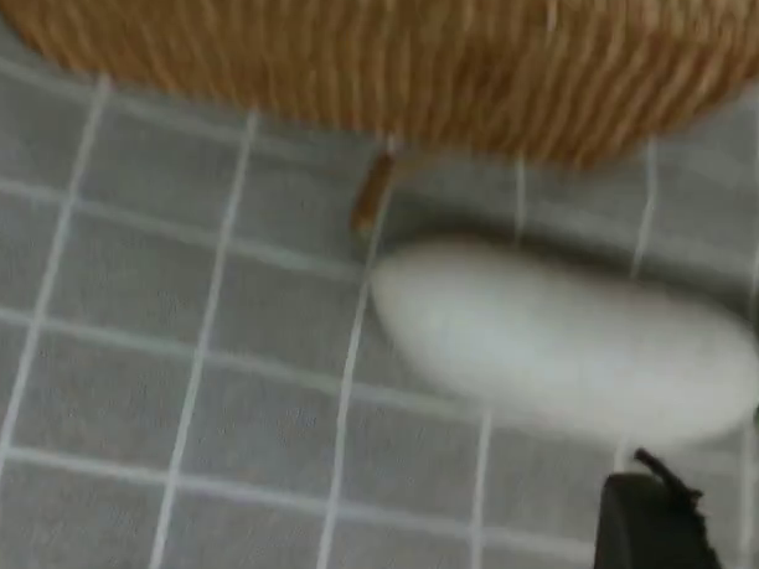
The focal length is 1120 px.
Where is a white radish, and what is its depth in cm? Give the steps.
Location: (598, 353)
Opposite edges: (544, 425), (584, 270)
Span in pixels = √((584 − 544)² + (425 − 270)²) = 160 px
Actual span ≈ 5.3 cm
Distance = focal length × actual span / span in pixels = 1120 × 5.3 / 160 = 37.1 cm
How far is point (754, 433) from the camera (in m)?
0.40
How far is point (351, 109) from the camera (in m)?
0.36
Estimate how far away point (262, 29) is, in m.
0.32
